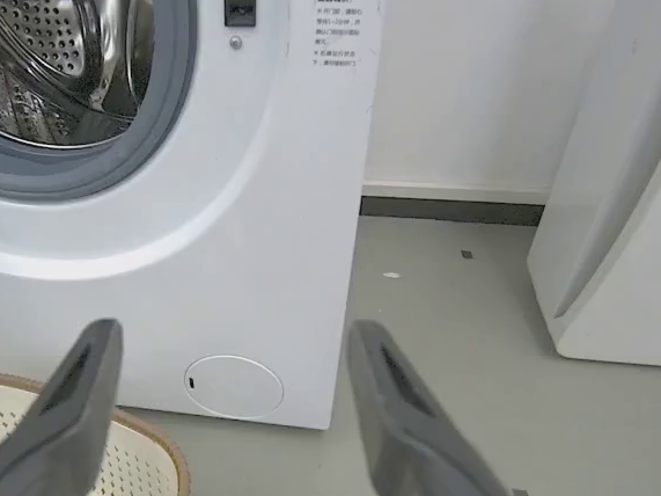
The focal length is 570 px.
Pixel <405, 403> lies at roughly 9.0 cm from the camera.
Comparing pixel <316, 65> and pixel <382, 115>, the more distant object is pixel <382, 115>.
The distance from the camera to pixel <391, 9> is 88.2 cm.
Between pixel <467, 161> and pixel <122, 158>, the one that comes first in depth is pixel <122, 158>.
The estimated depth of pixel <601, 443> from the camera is 72.5 cm.
